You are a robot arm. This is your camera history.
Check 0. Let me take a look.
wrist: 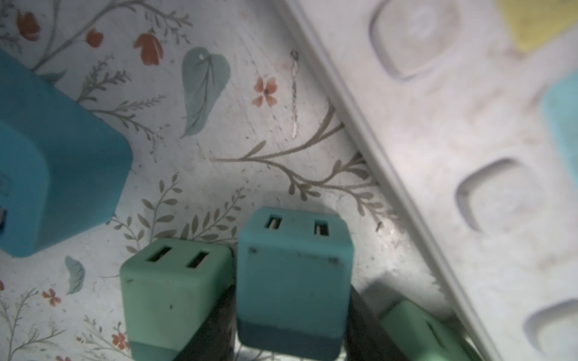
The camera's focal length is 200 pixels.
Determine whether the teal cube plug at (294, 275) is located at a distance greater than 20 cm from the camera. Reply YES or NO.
NO.

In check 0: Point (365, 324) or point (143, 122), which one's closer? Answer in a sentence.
It's point (365, 324).

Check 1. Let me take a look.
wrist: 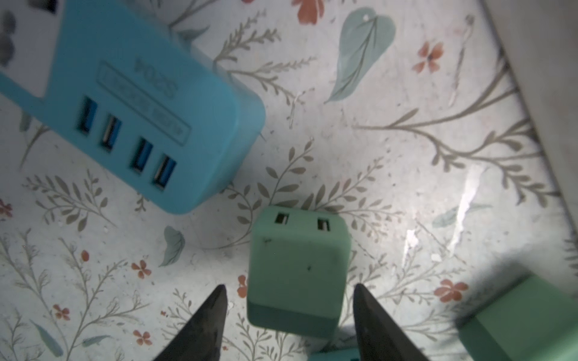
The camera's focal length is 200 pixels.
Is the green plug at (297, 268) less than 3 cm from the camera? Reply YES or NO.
NO.

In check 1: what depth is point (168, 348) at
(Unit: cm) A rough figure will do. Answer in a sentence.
I'd estimate 6 cm.

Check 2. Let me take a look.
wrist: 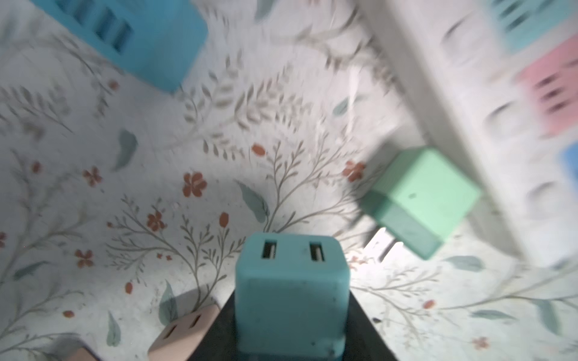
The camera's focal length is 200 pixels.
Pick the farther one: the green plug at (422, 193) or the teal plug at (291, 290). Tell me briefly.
Farther: the green plug

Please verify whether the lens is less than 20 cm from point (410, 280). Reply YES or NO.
YES.

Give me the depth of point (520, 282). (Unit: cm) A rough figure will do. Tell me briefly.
13 cm from the camera.

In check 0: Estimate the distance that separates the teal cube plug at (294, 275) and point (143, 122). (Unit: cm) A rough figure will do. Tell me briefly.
Estimated: 9 cm.

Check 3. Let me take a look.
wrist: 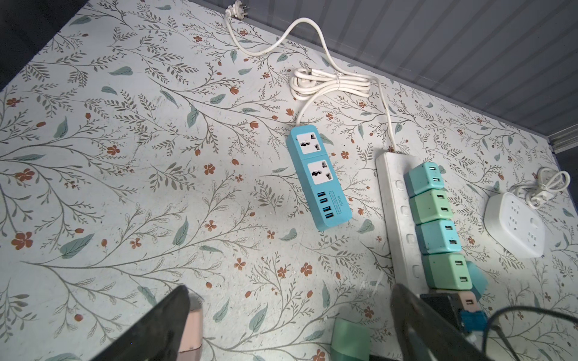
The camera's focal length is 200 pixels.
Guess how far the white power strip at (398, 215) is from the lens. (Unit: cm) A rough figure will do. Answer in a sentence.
It's 32 cm away.

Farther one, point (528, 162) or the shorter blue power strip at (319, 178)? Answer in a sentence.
Point (528, 162) is the more distant one.

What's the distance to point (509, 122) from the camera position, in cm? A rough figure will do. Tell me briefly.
59 cm or so.

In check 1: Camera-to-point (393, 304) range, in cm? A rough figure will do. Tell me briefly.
11 cm.

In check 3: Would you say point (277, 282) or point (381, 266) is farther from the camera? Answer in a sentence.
Point (381, 266) lies farther out.

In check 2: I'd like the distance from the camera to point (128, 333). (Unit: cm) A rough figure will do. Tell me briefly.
About 15 cm from the camera.

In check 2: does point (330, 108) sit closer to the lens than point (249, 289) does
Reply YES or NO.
NO.

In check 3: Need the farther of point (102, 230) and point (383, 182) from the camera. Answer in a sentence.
I'd go with point (383, 182).

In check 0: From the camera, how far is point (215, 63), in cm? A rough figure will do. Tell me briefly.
8 cm from the camera.

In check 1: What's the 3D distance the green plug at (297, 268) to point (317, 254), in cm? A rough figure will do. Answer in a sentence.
That's roughly 1 cm.

